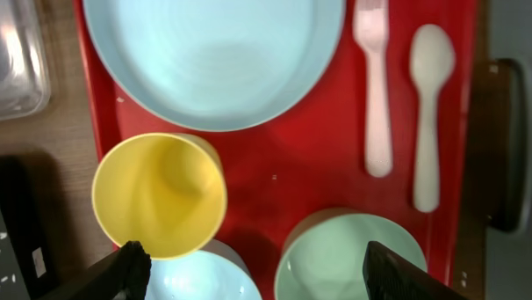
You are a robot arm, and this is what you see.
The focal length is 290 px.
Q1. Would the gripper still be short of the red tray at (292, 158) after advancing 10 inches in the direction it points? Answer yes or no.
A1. no

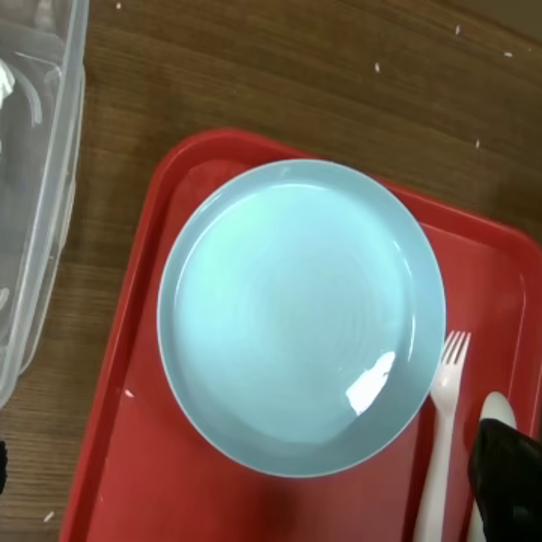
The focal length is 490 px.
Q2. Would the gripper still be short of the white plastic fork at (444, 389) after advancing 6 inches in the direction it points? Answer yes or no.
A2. yes

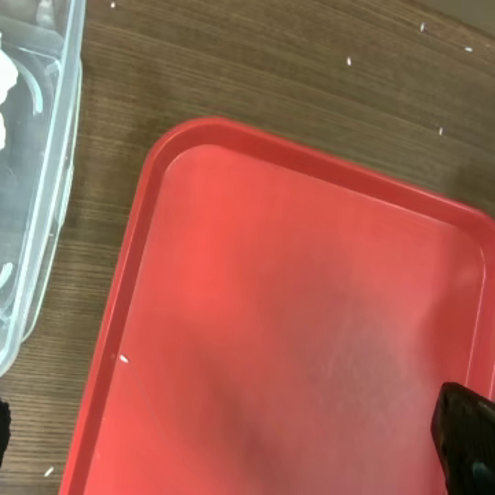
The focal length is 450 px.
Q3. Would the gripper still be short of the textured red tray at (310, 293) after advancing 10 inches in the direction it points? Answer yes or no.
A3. no

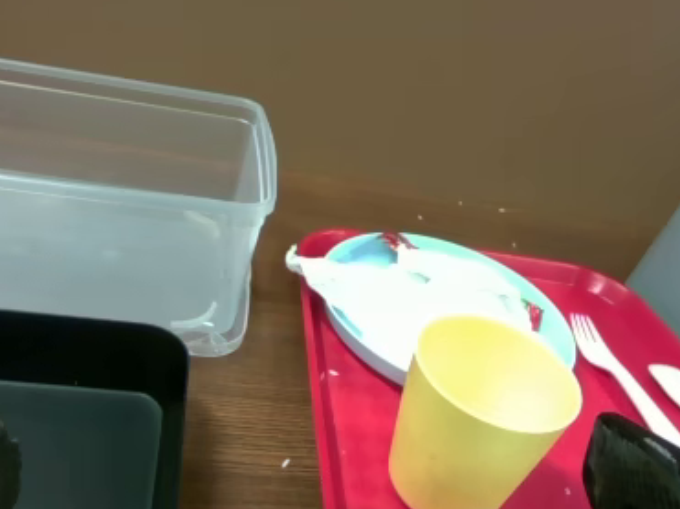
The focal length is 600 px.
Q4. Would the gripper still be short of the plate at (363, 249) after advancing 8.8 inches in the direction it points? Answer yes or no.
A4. yes

